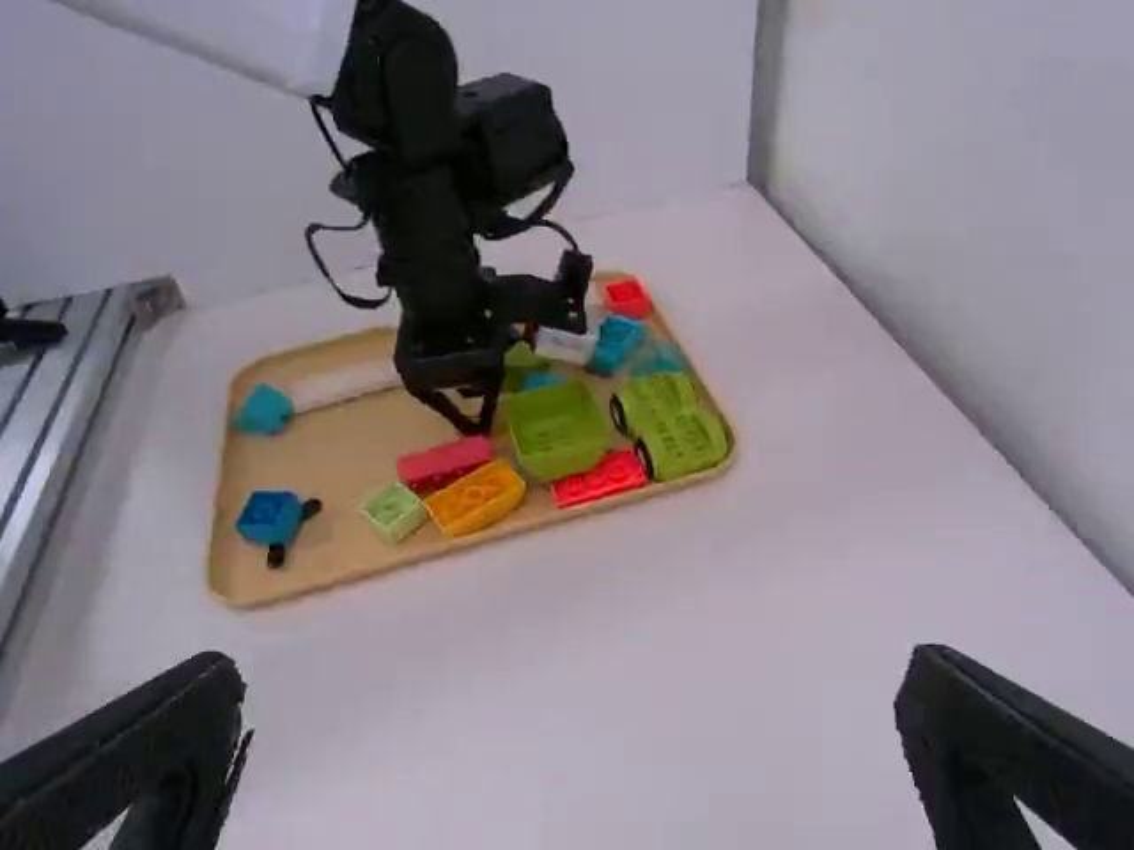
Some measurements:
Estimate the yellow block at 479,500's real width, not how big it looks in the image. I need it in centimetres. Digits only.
3.8

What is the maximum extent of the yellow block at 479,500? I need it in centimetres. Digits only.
6.2

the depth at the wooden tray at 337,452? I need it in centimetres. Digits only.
54.5

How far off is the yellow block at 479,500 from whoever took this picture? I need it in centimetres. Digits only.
46.8

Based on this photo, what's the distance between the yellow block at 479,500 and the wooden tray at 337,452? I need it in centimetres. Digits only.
14.6

